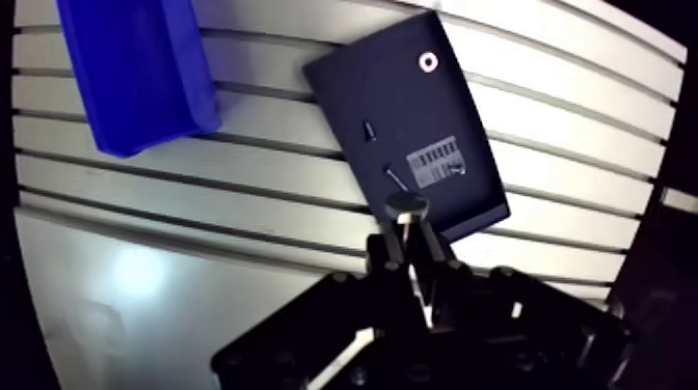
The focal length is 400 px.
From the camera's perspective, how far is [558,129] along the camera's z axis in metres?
0.362

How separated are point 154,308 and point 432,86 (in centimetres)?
40.1

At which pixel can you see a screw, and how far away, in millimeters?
[368,132], 358 millimeters

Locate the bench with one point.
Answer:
(581, 134)

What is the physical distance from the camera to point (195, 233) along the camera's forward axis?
41.3 centimetres

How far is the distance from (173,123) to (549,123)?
37.1 cm

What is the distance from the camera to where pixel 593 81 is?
0.341 metres

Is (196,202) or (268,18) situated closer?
(268,18)

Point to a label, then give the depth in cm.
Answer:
(437, 163), 37.2 cm

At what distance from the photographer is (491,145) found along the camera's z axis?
0.372 m

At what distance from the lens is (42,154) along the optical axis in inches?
15.15

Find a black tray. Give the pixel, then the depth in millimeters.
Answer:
(354, 93), 350 millimeters

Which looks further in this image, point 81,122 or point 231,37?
point 81,122

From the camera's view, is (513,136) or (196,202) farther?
(196,202)

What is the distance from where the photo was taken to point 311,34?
0.338 m

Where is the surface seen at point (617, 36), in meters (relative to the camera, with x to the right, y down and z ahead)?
(0.304, -0.175, 0.322)

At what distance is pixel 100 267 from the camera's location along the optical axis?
42.0 cm

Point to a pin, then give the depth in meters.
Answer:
(395, 177), 0.374 meters

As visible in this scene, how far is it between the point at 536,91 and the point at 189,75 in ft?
1.066

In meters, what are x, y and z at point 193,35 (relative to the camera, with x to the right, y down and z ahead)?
(-0.124, -0.145, 0.316)

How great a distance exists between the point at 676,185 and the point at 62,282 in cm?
207.2

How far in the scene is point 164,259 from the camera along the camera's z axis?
1.353ft

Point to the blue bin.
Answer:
[136, 74]
